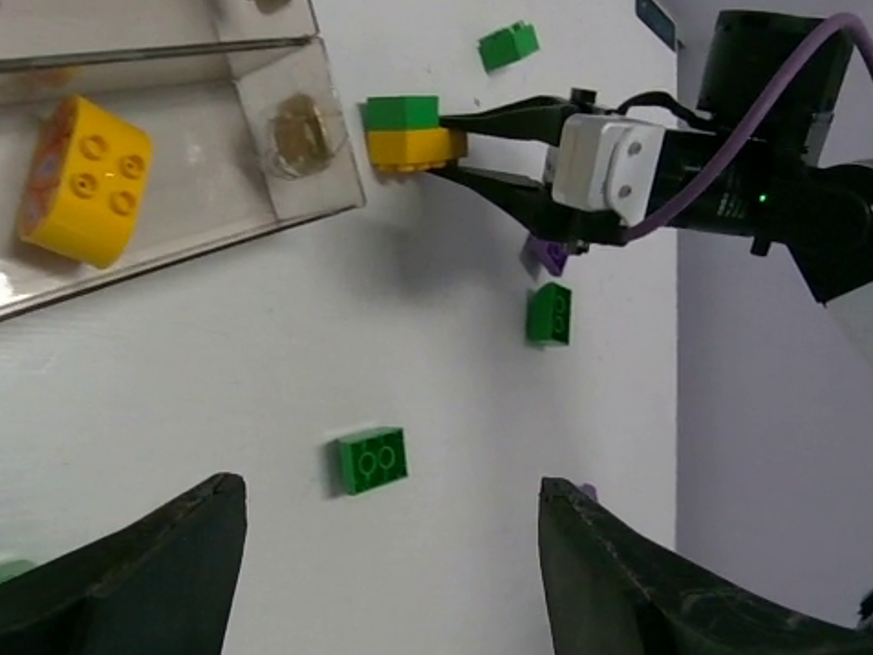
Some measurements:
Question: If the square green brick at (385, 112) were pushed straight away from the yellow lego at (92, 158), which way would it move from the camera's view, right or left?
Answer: right

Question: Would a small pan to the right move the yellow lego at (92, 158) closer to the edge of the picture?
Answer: yes

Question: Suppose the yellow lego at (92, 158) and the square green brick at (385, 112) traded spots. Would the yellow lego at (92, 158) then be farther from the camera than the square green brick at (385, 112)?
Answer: yes

